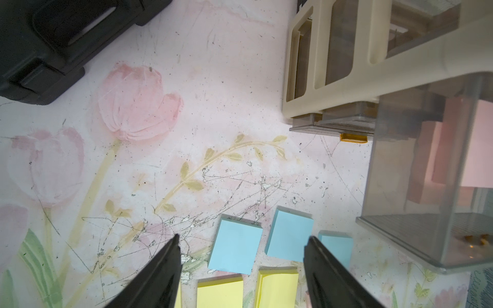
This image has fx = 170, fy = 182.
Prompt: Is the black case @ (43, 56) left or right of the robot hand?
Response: Looks like left.

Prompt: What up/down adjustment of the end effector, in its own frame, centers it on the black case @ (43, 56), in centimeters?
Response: It's 8.9 centimeters up in the gripper's frame.

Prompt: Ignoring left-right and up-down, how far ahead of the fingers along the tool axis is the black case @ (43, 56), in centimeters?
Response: Estimated 13.9 centimeters.

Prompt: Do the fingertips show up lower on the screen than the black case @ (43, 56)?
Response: Yes.

